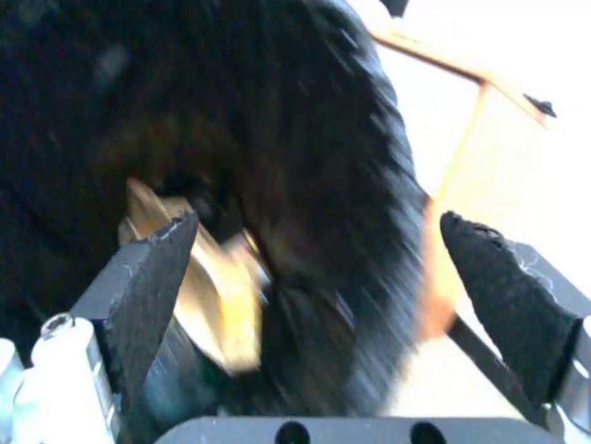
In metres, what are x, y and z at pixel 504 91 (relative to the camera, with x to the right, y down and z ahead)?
(0.331, -0.158, 0.472)

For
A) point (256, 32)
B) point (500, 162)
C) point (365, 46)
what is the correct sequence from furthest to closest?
point (500, 162) → point (256, 32) → point (365, 46)

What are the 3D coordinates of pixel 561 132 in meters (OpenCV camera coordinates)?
(0.546, -0.141, 0.614)

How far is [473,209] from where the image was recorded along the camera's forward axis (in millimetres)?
575

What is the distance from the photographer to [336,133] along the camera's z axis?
20.8 centimetres

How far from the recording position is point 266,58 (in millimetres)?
229

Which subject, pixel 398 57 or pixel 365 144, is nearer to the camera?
pixel 365 144

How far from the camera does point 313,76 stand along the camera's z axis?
0.21 meters

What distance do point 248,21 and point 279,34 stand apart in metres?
0.03

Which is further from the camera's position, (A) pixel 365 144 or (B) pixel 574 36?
(B) pixel 574 36

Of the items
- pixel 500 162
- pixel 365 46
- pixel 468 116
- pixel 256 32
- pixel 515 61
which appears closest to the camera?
pixel 365 46

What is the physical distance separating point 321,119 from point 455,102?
1.136 feet

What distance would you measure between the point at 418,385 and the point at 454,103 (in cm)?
41.1

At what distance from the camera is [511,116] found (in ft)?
1.70

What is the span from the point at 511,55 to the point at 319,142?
2.342 ft

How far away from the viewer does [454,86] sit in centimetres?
46.3

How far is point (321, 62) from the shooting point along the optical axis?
0.21m

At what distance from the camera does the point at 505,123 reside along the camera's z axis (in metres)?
0.52

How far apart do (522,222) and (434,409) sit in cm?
37.3

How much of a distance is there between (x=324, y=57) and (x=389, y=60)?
416 mm

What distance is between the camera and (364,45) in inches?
7.27

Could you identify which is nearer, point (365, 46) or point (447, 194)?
point (365, 46)

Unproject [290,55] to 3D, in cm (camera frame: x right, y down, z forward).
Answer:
(-0.4, -9.2, 21.8)
